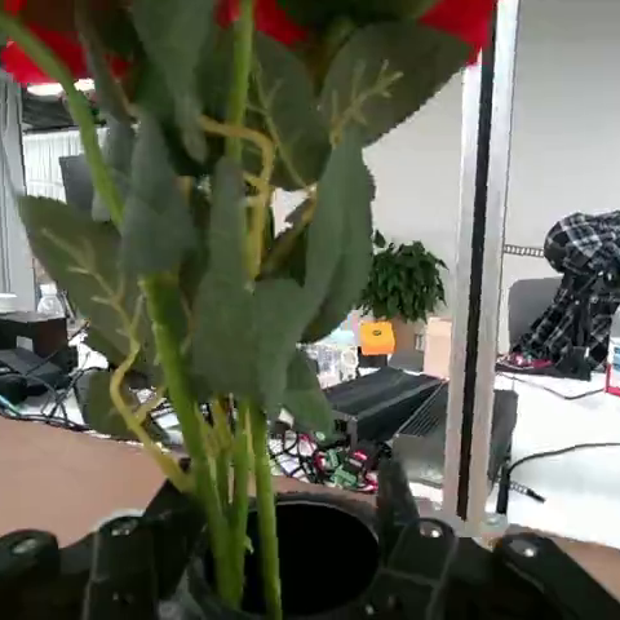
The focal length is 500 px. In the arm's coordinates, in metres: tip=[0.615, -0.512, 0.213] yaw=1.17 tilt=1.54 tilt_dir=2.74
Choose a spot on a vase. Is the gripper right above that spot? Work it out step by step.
Vase: pixel (330, 548)
Going straight down, the gripper lands at: (292, 479)
Offset right in the picture ≈ 0.012 m
Offset up in the picture ≈ 0.015 m (as if seen from straight overhead; perspective puts the point's pixel below the landing spot)
Picture right, in the arm's axes = (cos(yaw), sin(yaw)) = (cos(1.17), sin(1.17)) = (0.390, 0.921)
Picture up, in the arm's axes = (-sin(yaw), cos(yaw)) = (-0.921, 0.390)
Move = offset right × picture right + offset up × picture up = 0.012 × (0.390, 0.921) + 0.015 × (-0.921, 0.390) = (-0.009, 0.017) m
Target = tip + move = (0.615, -0.512) + (-0.009, 0.017) = (0.606, -0.495) m
Length of the move = √((-0.009)² + 0.017²) = 0.019 m
Lined up (within 0.02 m)? 0.019 < 0.02, so yes
